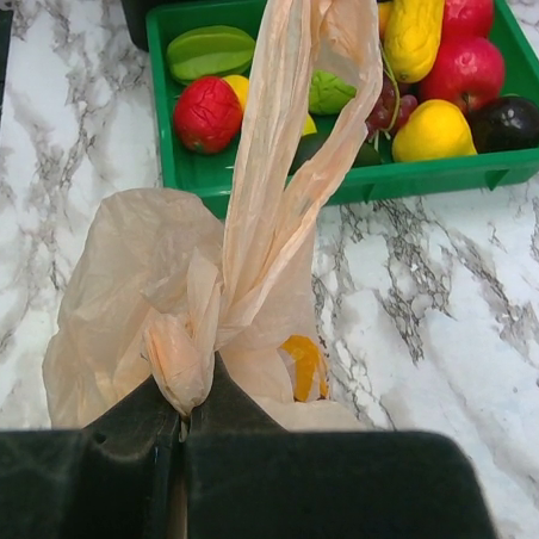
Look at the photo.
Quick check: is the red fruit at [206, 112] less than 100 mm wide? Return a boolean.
true

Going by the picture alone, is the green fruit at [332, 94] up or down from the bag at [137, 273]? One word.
up

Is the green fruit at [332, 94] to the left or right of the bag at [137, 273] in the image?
right

